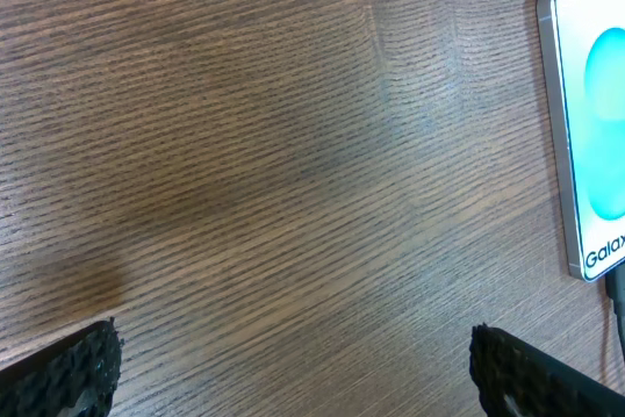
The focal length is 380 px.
<question>find the forward offset of the phone from the fingertips along the gripper's pointing direction
Round it. Say it as you would aloud.</question>
<answer>twelve centimetres</answer>
<question>how much to move the arm left or right and up or down so it lines up with the phone
Round it. Say it as you would aloud.</question>
<answer>right by thirteen centimetres / up by seven centimetres</answer>
